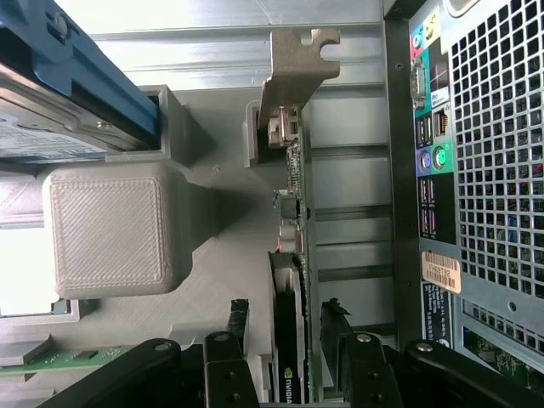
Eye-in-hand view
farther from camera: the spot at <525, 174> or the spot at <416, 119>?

The spot at <416, 119>

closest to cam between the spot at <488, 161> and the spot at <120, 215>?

The spot at <120, 215>

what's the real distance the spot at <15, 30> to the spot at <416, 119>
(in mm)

191 millimeters

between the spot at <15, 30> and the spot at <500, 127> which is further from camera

The spot at <500, 127>

